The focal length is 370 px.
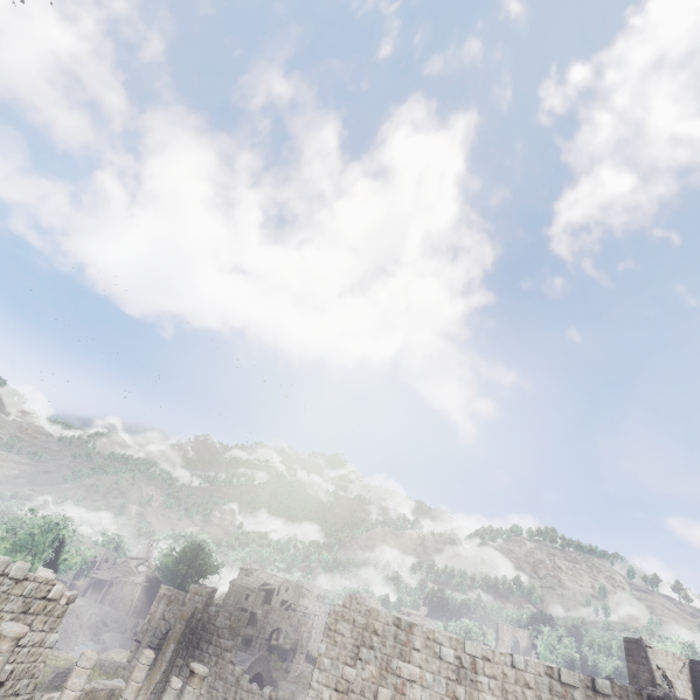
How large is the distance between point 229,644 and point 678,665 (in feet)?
113

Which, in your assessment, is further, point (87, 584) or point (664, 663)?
point (87, 584)

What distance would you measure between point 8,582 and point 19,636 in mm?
3268

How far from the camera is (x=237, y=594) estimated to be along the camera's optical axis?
63336mm

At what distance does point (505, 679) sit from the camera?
1228cm

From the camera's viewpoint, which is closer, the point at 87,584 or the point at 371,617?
the point at 371,617

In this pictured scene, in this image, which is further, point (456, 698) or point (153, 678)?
point (153, 678)

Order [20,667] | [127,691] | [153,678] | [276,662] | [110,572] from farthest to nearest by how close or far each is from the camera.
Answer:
[110,572], [276,662], [153,678], [127,691], [20,667]

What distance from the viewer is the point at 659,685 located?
2640 centimetres

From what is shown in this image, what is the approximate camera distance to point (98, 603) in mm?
60105

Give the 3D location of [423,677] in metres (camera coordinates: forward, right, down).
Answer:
(12.39, 2.41, 10.89)

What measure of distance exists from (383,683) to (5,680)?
38.6 ft

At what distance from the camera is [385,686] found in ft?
40.3

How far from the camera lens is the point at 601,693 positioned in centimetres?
1196

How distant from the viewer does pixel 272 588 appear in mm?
65047

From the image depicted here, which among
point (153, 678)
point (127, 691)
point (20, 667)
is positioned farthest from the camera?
point (153, 678)

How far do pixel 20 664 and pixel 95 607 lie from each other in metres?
60.5

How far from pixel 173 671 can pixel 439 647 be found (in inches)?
645

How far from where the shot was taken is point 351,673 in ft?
40.0

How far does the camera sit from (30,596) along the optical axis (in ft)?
37.8

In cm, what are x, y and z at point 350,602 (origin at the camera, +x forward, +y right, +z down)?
(1367, -4, 932)

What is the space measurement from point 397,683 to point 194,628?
48.1 feet

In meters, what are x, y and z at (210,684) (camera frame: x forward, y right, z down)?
(19.89, -7.56, 18.13)
